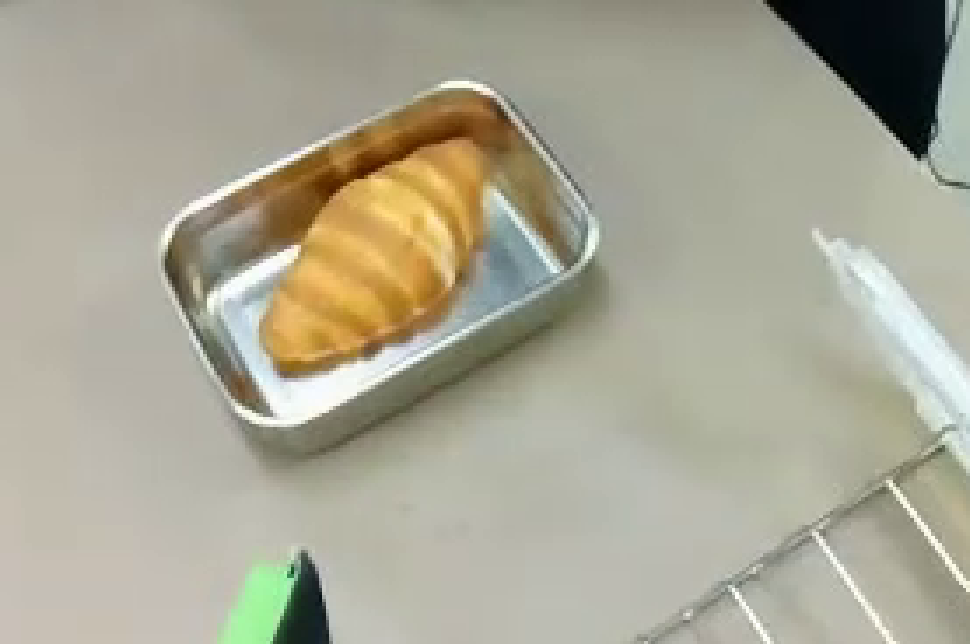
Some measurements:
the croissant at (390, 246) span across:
0.076 m.
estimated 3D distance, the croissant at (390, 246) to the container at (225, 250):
0.086 m.
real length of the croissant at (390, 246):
0.116 m.
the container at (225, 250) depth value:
0.599 m.
